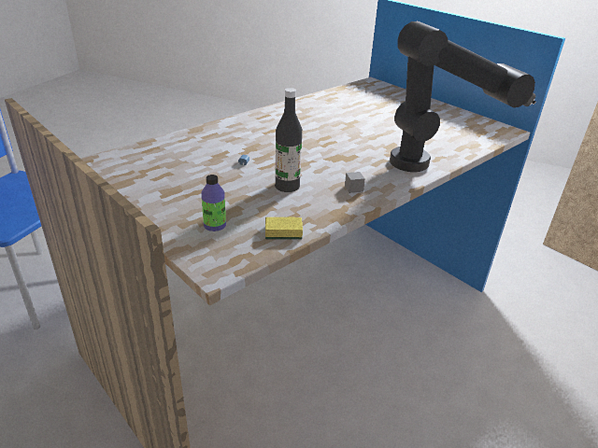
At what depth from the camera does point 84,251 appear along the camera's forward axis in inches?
53.11

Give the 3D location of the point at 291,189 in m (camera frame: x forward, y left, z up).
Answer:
(1.510, 0.024, 0.105)

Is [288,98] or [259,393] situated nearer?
[288,98]

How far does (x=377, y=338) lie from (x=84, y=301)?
1180mm

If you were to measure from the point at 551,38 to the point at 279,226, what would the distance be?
49.07 inches

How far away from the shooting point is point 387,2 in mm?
2242

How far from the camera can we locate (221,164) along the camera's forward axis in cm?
164.4

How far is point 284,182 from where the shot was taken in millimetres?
1497

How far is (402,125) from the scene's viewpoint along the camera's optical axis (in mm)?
1618

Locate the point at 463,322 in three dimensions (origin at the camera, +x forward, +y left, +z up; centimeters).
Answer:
(224.8, -73.0, -43.6)

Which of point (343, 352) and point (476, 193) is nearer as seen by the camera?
point (343, 352)

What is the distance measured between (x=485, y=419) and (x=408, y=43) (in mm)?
1336

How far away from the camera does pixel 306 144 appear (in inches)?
70.82

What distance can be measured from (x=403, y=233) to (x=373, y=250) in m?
0.18

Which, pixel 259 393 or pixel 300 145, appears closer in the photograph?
pixel 300 145

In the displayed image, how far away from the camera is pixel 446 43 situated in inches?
56.78

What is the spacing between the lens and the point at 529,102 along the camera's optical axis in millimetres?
1640
